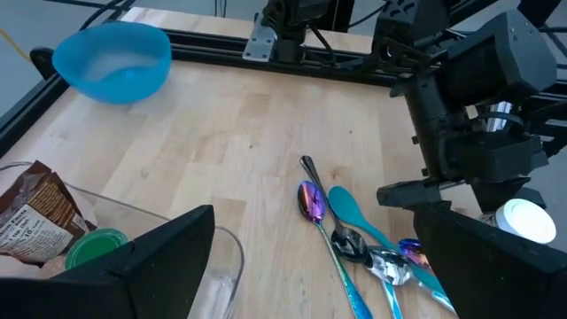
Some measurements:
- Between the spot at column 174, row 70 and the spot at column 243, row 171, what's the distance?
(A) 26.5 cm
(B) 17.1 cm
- (A)
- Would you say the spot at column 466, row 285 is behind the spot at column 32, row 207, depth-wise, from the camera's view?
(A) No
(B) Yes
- (A)
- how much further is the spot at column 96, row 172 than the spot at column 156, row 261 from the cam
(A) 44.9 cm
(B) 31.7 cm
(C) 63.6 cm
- (B)
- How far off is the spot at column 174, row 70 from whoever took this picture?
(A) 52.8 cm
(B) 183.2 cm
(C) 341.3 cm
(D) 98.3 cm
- (A)
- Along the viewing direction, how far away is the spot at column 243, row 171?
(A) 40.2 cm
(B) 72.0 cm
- (A)
